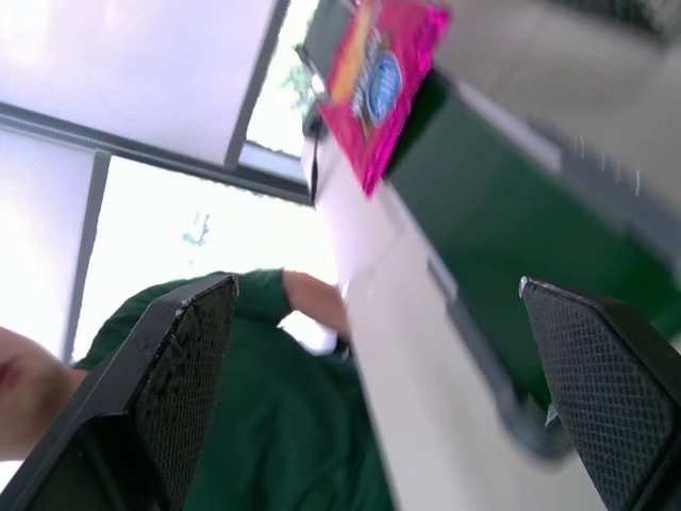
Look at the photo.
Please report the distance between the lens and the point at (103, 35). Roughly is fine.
34 inches
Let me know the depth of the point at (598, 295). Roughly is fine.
3 inches
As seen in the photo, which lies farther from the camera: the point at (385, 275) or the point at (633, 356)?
the point at (385, 275)
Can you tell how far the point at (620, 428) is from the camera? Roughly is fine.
3 inches
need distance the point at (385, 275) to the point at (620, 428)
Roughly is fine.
15 inches
